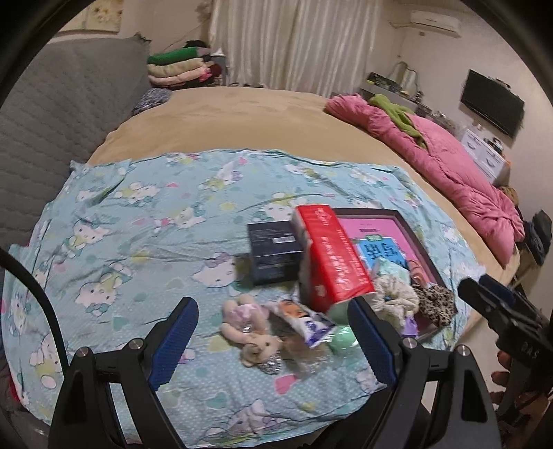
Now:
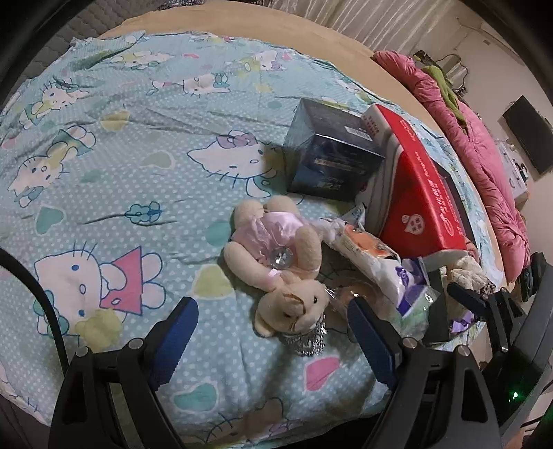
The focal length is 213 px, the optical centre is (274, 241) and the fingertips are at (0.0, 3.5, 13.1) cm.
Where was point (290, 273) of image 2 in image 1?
[254, 333]
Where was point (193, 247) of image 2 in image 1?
[205, 329]
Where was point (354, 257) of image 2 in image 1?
[286, 319]
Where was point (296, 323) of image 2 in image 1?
[258, 356]
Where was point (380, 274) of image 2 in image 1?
[297, 327]
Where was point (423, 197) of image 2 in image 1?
[324, 272]
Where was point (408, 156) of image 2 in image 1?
[316, 245]
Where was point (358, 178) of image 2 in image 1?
[292, 266]
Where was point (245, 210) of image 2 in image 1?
[227, 306]
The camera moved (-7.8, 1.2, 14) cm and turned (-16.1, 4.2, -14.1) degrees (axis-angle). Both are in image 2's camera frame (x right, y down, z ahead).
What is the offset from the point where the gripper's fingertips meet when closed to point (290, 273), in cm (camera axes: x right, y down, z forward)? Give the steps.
Same point in image 1: (254, 333)
Lens distortion: too large to triangulate
Estimated depth ≈ 14.1 cm
Right of the camera = (x − centre x) × depth ÷ focal length = (290 − 274) × 14.1 ÷ 213 = 1.1 cm
Down from the camera = (y − centre y) × depth ÷ focal length = (273 − 241) × 14.1 ÷ 213 = 2.1 cm
Offset = (right, down, depth) − fingertips = (1.1, 2.1, 14.1) − (0.0, 3.5, 13.1) = (1.1, -1.4, 1.0) cm
If I closed now, would that point be between the fingertips? maybe
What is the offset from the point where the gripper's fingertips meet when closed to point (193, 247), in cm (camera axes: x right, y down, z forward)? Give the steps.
Same point in image 1: (205, 329)
Lens distortion: too large to triangulate
Estimated depth ≈ 14.4 cm
Right of the camera ≈ -5.8 cm
Down from the camera ≈ 0.4 cm
Offset = (right, down, depth) − fingertips = (-5.8, 0.4, 14.4) − (0.0, 3.5, 13.1) = (-5.8, -3.1, 1.3) cm
If I closed now, would that point be between the fingertips? no
